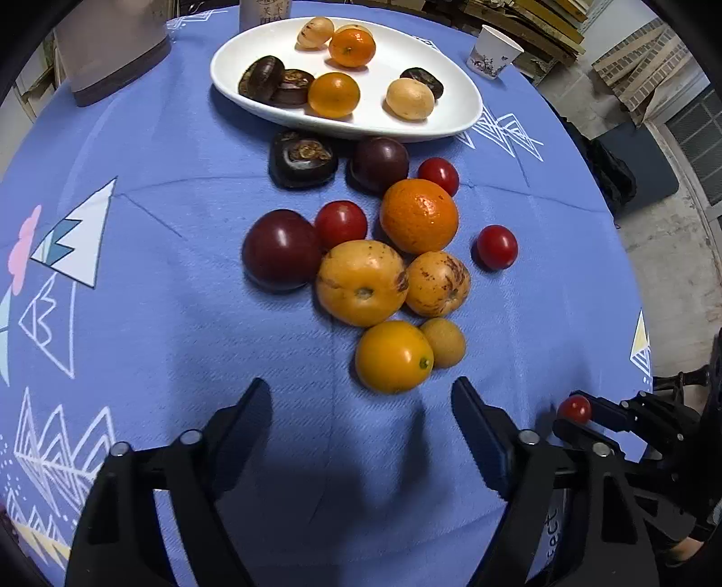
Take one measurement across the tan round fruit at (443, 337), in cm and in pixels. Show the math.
Physical size: about 2.8 cm
Endpoints: (436, 317), (454, 365)
Apparent size = sqrt((454 - 436)^2 + (365 - 317)^2) = 51 px
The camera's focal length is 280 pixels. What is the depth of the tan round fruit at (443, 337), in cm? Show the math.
Distance from the camera = focal length * physical size / apparent size = 280 * 2.8 / 51 = 15.4 cm
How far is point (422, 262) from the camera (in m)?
0.144
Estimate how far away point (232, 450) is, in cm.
7.6
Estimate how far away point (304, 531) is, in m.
0.119
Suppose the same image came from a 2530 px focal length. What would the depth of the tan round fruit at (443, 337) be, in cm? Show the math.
Distance from the camera = focal length * physical size / apparent size = 2530 * 2.8 / 51 = 138.9 cm
